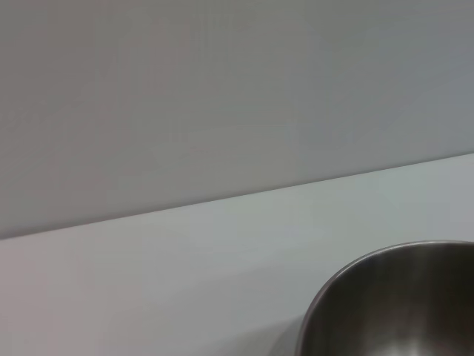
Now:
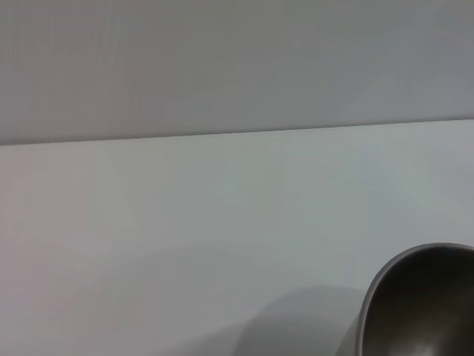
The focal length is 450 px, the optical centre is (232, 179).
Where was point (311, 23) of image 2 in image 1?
[450, 62]
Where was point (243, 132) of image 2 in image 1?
[401, 163]
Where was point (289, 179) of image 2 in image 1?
[454, 197]
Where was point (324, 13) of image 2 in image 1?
[460, 52]
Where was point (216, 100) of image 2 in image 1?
[374, 140]
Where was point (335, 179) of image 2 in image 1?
out of view
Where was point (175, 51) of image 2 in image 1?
[338, 107]
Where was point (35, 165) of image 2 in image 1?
[244, 210]
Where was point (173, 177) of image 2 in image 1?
[348, 207]
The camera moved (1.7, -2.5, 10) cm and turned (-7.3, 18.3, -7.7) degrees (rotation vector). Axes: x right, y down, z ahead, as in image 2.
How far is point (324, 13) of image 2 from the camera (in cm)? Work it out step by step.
Same point in image 1: (460, 52)
Lens distortion: small
Without the rotation = (460, 52) rotated by (7.3, -18.3, 7.7) degrees = (322, 25)
Parallax in y = 25 - 13 = 12 px
Pixels from centre = 25 - 179 = -154 px
Depth = (focal length * move down - pixels from centre * move ahead) / parallax = (450 * (-2.5) - (-154) * 10) / 12 = (-1125 - (-1540)) / 12 = 415 / 12 = 34.6 cm
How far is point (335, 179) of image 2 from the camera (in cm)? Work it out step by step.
Same point in image 1: out of view, so can't triangulate
Depth by eye ~ 42.1 cm
